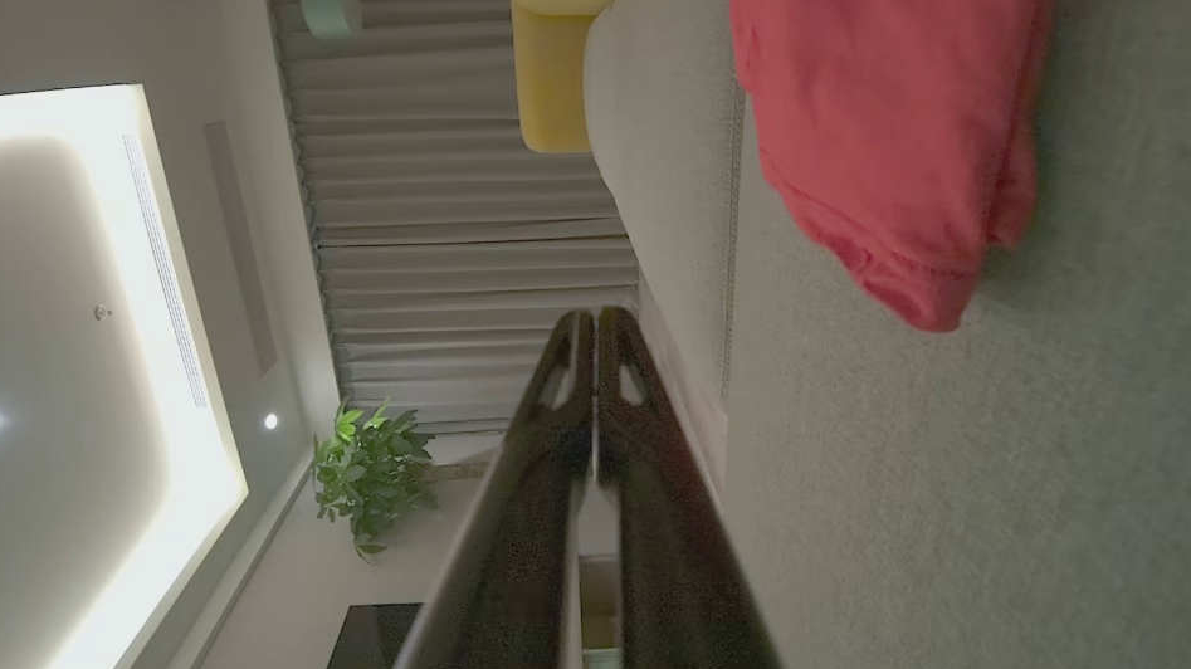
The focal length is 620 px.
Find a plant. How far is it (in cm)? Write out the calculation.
Pixel: (372, 460)
Opposite edges: (370, 418), (375, 554)
Apparent span = √((375 - 370)² + (554 - 418)²) = 136 px
Actual span ≈ 73.1 cm
Distance from the camera = focal length · actual span / apparent span = 620 · 73.1 / 136 = 333.2 cm
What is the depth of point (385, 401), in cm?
423.2
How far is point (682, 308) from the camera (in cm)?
73.6
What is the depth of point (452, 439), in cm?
423.6
